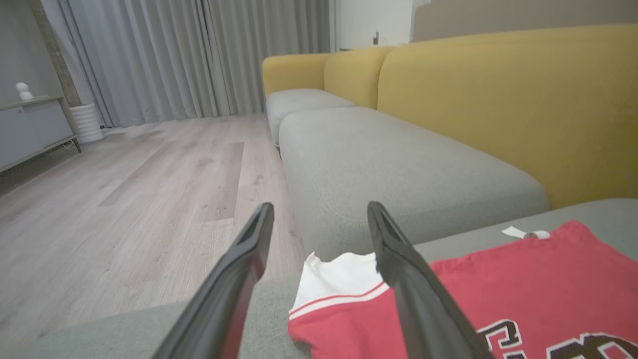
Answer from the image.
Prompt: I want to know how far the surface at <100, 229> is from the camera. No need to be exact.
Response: Approximately 1.0 m.

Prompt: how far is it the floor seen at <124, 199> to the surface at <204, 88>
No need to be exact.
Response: Approximately 2.3 m.

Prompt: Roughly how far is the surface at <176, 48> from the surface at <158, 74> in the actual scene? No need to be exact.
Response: Approximately 0.4 m.

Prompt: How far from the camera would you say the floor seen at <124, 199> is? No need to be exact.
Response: Approximately 1.3 m.

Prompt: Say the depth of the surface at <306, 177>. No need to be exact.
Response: Approximately 0.7 m.

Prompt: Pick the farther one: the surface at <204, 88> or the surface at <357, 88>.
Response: The surface at <204, 88>.

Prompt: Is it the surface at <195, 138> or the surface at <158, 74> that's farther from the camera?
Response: The surface at <158, 74>.

